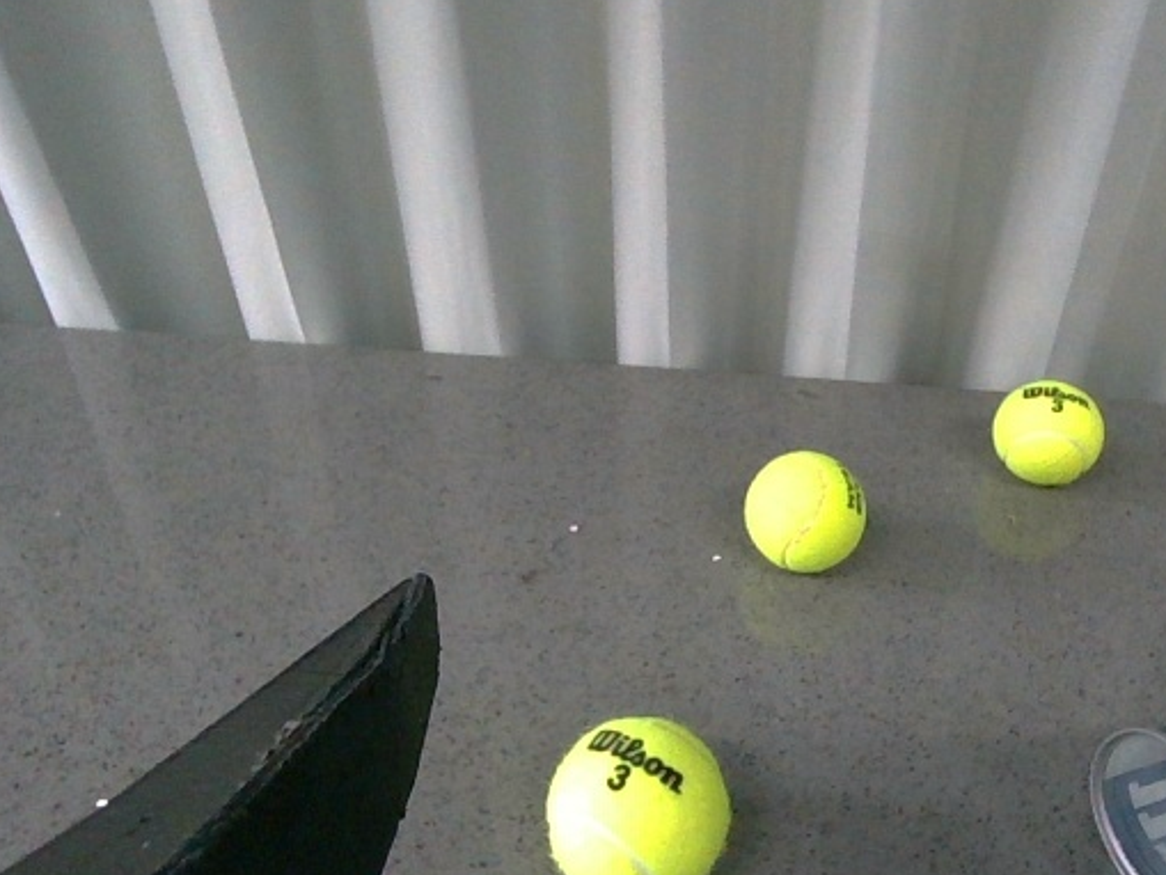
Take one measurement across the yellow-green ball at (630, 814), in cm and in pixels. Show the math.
Actual size ≈ 6.6 cm
Opposite edges: (546, 814), (729, 814)
Size in pixels = 729 − 546 = 183 px
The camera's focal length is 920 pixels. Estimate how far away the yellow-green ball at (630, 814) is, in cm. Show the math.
Distance = focal length × actual size / size in pixels = 920 × 6.6 / 183 = 33.2 cm
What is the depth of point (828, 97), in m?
0.603
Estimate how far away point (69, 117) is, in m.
0.649
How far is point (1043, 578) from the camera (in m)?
0.524
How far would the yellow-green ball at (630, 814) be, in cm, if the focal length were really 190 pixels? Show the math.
Distance = focal length × actual size / size in pixels = 190 × 6.6 / 183 = 6.9 cm
